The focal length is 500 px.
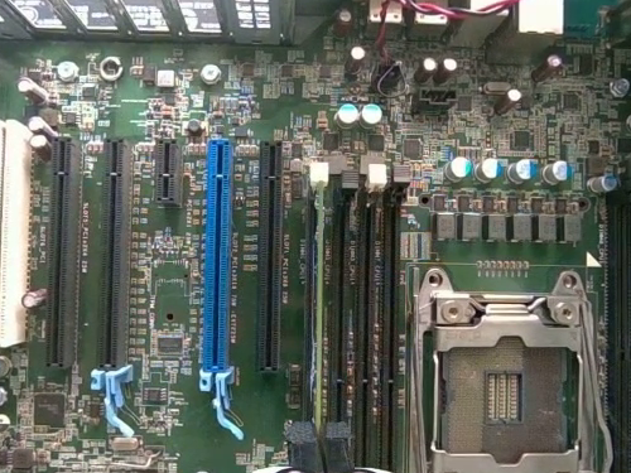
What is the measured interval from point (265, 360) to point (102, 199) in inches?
3.66

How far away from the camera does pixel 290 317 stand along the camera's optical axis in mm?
203

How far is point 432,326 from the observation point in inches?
8.02

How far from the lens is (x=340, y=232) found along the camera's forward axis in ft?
0.67

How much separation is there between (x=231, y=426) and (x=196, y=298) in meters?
0.05

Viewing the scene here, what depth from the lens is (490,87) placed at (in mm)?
213

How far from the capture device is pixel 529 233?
0.21 m

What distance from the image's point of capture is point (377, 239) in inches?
8.08

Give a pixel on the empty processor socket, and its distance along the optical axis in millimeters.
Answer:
(507, 386), 205 millimeters

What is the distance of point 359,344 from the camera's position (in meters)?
0.20

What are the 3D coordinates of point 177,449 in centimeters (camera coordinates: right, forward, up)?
(-5.6, 19.6, -8.7)

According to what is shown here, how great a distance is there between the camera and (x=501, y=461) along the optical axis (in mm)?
202

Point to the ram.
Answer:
(318, 309)

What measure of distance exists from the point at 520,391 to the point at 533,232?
0.216 ft

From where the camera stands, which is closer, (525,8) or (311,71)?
(525,8)

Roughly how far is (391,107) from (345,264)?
6.9 centimetres

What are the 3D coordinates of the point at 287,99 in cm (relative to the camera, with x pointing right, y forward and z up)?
(-1.2, 20.9, 5.7)

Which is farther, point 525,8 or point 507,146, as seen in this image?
point 507,146
